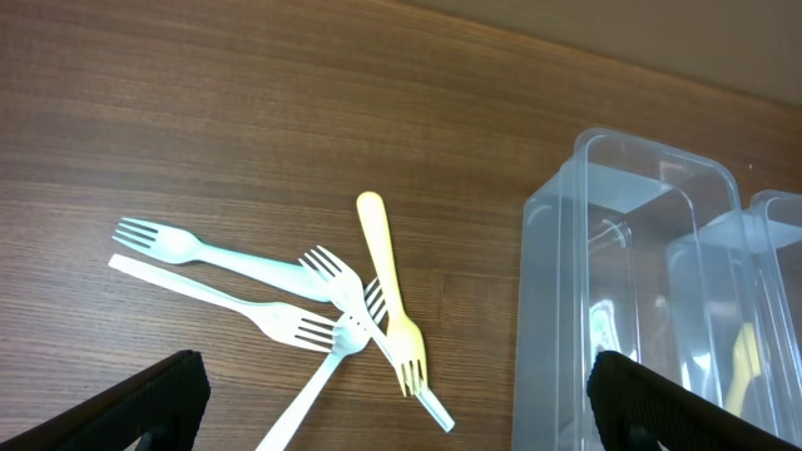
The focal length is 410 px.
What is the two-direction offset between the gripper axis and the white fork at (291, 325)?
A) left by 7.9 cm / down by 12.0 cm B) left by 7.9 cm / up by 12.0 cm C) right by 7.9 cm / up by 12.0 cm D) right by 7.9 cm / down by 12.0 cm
A) left by 7.9 cm / down by 12.0 cm
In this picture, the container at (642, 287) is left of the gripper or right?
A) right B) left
A) right
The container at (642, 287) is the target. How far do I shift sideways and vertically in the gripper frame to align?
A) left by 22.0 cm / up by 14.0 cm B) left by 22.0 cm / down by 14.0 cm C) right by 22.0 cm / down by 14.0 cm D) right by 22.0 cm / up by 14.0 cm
C) right by 22.0 cm / down by 14.0 cm
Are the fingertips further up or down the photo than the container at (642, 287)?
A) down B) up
A) down
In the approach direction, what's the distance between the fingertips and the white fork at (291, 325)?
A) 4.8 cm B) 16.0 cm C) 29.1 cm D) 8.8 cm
B) 16.0 cm
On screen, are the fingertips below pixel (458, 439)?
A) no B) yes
A) no
